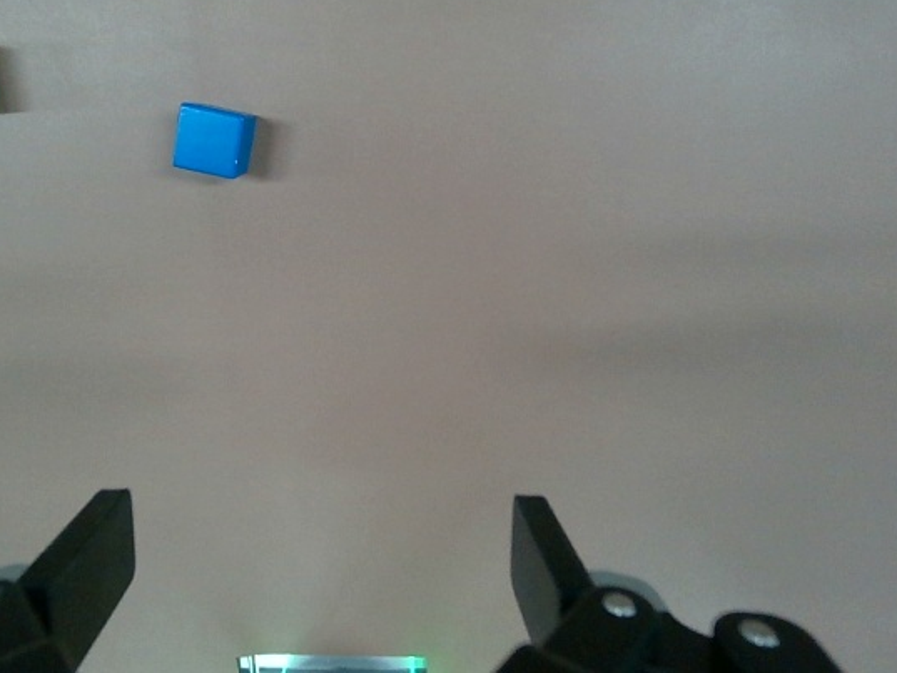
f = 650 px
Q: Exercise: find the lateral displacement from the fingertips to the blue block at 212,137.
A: 107mm to the left
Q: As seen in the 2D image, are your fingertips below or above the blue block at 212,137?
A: below
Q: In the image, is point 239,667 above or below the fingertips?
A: below
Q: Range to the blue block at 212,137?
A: 493mm
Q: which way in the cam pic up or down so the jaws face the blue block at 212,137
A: up
